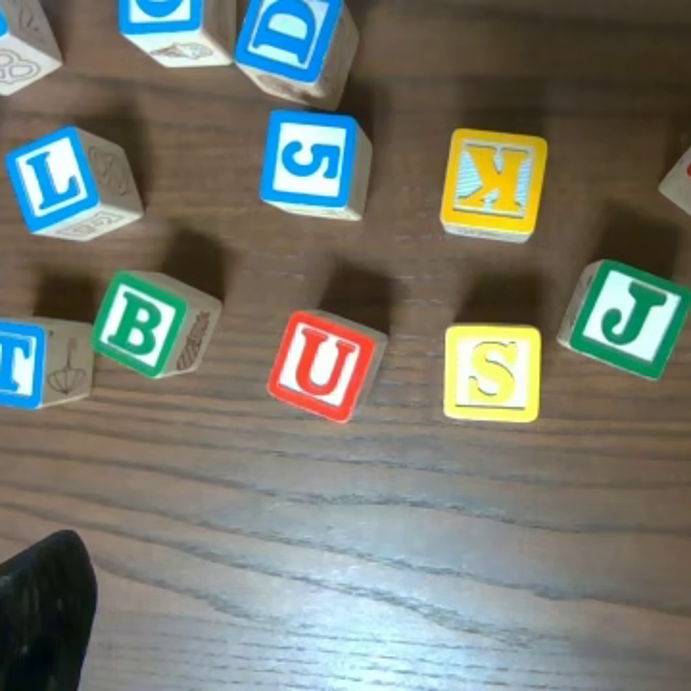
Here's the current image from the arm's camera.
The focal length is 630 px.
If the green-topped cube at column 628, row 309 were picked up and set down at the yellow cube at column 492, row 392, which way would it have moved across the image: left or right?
Left
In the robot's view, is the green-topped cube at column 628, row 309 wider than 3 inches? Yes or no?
No
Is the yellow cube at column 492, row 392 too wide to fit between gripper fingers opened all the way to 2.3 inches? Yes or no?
No
